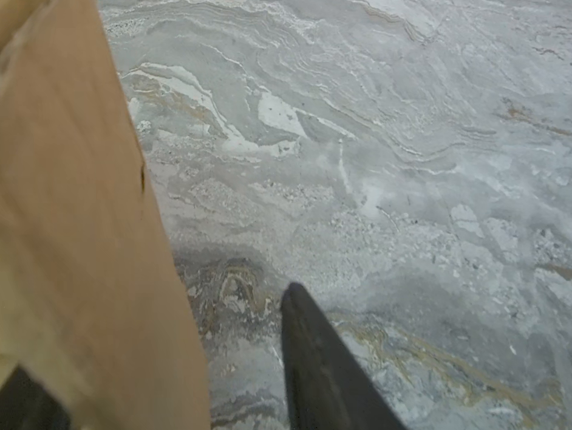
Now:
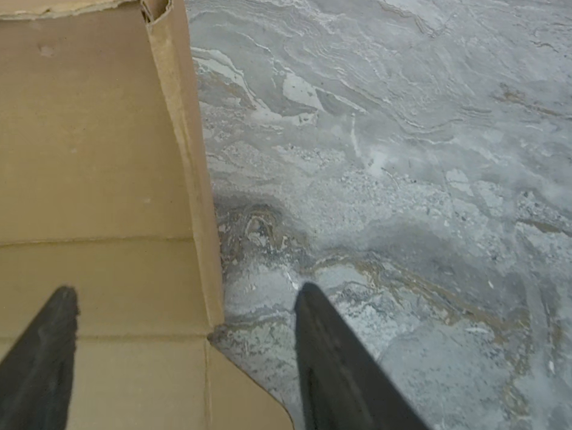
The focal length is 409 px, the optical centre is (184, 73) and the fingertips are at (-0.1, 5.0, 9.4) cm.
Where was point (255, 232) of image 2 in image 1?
[232, 294]
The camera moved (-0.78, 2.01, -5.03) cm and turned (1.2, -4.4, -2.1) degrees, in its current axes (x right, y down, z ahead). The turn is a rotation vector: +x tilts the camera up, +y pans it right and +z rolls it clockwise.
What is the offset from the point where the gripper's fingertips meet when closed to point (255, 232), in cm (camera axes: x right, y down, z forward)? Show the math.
Same point in image 1: (232, 294)
Lens distortion: small
With the camera's turn undone = (232, 294) rotated by (-1.2, 4.4, 2.1) degrees = (256, 310)
Shift in y = 310 - 232 = 78 px
Pixels from centre = 310 - 73 = 237 px
Depth = (focal length * move down - pixels from centre * move ahead) / shift = (409 * 2.01 - 237 * (-5.03)) / 78 = (822.09 - (-1192.11)) / 78 = 2014.2 / 78 = 25.8 cm
Right of the camera ~ 4.5 cm
Down from the camera ~ 9.4 cm
From the fingertips = (right, down, depth) - fingertips = (4.5, 9.4, 25.8) - (-0.1, 5.0, 9.4) = (4.6, 4.4, 16.4) cm
Between the fingers? no
